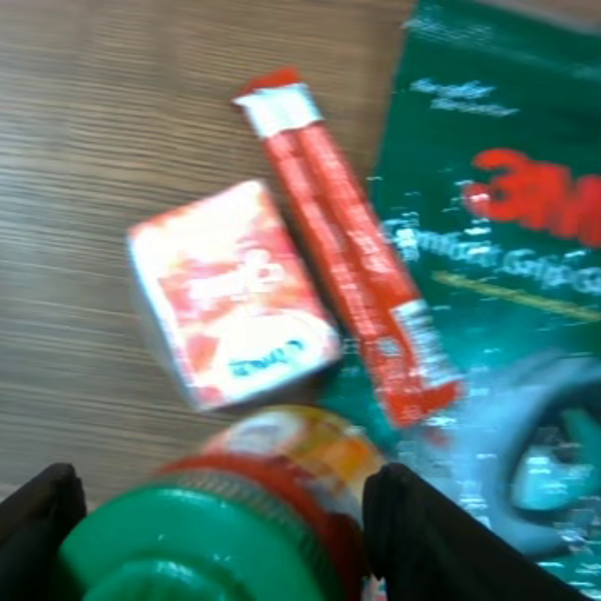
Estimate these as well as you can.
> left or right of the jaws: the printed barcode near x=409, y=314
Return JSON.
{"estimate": "right"}
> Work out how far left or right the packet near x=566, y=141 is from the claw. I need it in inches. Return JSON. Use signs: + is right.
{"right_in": 5.4}
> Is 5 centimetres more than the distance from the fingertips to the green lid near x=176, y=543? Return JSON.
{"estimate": true}
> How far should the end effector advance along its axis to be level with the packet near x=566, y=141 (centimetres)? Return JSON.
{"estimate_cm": 15.6}
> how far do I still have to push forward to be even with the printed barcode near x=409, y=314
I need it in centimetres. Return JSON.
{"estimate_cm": 10.7}
